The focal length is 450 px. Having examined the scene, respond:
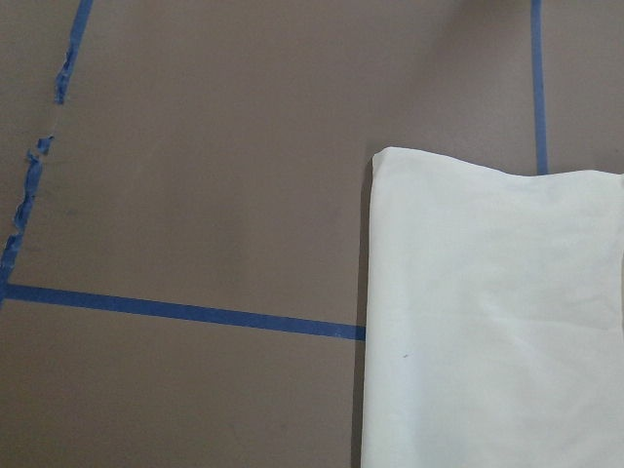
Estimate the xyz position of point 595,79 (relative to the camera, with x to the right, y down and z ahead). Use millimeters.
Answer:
(263, -146, 420)

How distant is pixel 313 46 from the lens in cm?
38.8

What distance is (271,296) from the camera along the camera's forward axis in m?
0.324

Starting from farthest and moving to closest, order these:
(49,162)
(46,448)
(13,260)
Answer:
1. (49,162)
2. (13,260)
3. (46,448)

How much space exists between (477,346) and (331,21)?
0.295m

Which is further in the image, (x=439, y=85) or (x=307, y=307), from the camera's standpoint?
(x=439, y=85)

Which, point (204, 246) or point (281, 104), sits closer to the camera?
point (204, 246)

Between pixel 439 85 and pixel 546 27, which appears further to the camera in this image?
pixel 546 27

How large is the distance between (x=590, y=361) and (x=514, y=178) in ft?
0.501

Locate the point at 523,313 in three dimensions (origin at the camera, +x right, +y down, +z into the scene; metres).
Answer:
(0.159, 0.058, 0.343)

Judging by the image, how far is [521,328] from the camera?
34.0 centimetres

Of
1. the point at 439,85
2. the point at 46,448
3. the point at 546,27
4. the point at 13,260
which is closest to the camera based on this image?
the point at 46,448

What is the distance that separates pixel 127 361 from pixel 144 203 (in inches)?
4.38

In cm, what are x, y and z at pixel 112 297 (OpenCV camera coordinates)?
(-13.6, 4.2, 31.0)

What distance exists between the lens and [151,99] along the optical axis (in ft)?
1.161

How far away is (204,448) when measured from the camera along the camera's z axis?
292 millimetres

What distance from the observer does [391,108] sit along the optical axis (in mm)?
381

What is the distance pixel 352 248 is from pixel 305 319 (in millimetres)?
64

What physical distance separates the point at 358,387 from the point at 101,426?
6.63 inches

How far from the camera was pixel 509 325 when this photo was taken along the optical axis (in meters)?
0.339

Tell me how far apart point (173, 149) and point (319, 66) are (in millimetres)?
141

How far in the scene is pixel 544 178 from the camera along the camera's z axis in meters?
0.381

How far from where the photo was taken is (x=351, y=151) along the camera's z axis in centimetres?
36.5
